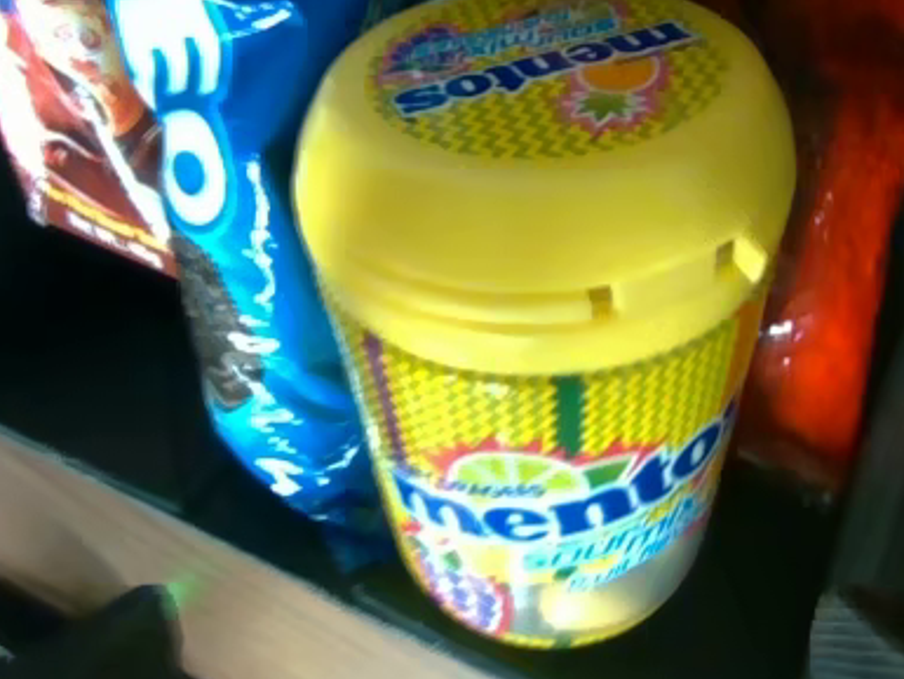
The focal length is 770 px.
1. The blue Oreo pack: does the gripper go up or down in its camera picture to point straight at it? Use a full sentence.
In image space, the end effector points at the blue Oreo pack after moving up.
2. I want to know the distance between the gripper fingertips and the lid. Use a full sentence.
Distance from the claw tips to the lid is estimated at 60 millimeters.
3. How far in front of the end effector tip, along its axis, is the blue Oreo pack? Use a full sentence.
The remaining forward travel before the fingers are even with the blue Oreo pack is 25 millimeters.
